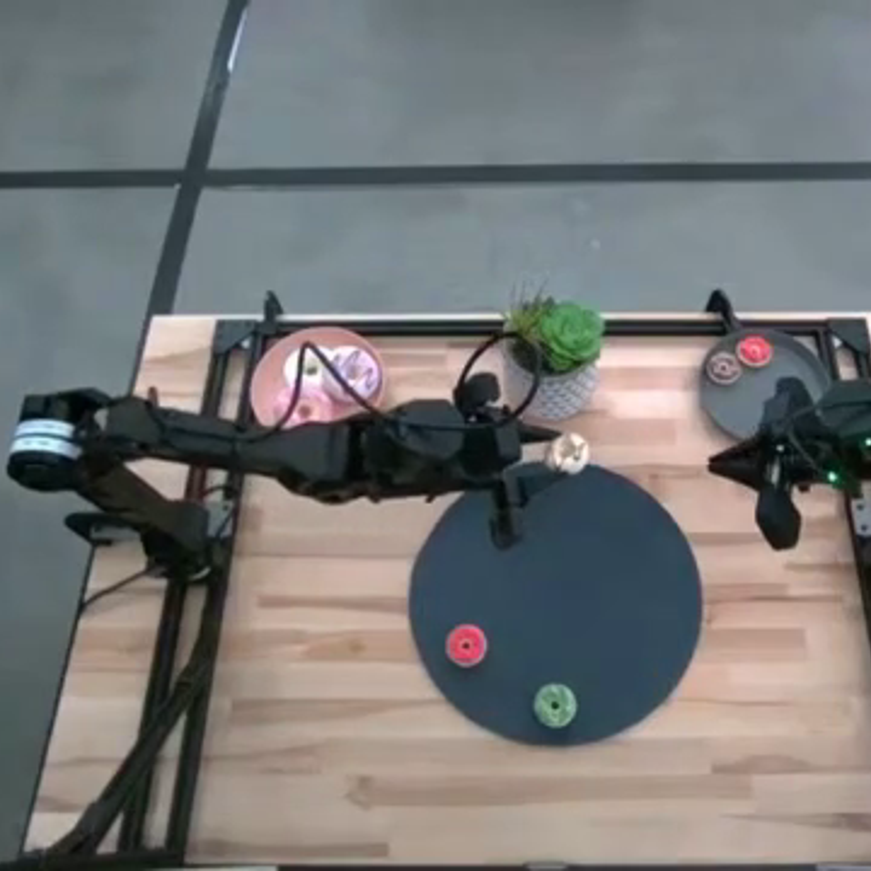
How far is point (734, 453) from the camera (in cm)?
84.0
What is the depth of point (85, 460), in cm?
66.6
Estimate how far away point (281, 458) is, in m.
0.72
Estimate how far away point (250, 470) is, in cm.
72.9
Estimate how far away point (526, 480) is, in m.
0.80
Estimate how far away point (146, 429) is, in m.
0.67
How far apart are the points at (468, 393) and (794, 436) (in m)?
0.34
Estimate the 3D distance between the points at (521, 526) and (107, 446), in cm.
38.4
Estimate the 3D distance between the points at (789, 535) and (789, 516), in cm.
1.9
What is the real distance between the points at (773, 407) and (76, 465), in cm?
64.2
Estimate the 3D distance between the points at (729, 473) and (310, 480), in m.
0.44
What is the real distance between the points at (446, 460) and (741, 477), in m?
0.32
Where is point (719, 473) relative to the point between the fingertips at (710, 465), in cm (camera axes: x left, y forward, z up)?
-0.8, -1.2, -0.8
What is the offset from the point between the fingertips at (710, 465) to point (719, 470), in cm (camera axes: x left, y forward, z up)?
-0.7, -1.7, -0.5
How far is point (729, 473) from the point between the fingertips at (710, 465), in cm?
2.9
